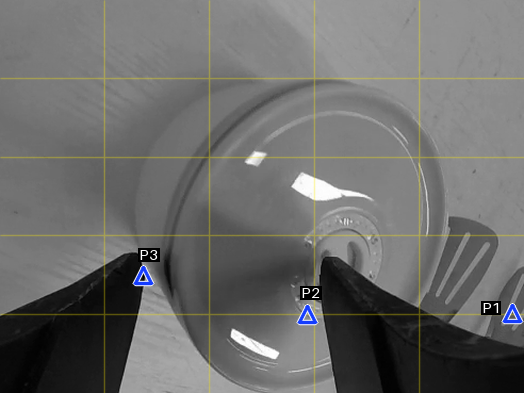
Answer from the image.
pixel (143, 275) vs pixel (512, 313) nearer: Pixel (143, 275)
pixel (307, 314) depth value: 6.0 in
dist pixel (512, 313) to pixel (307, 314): 10.2 in
